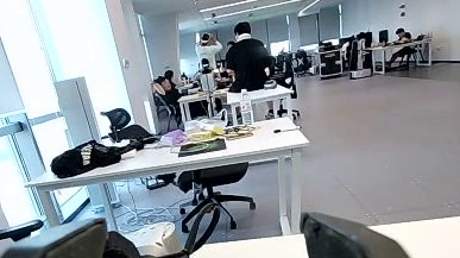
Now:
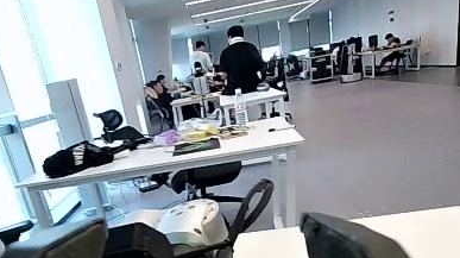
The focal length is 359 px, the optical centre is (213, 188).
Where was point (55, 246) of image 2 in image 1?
on the gripper
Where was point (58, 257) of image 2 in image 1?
on the gripper
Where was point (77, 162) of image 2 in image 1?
[85, 162]
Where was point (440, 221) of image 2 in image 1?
[441, 232]
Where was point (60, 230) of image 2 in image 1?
on the gripper
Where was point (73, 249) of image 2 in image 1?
on the gripper
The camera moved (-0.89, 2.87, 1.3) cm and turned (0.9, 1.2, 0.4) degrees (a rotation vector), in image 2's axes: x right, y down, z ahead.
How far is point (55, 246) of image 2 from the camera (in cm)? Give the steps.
In image 1: it moves with the camera, so can't triangulate
Depth ~ 7.5 cm
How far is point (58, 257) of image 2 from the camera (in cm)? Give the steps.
In image 1: it moves with the camera, so can't triangulate
Depth ~ 7.5 cm
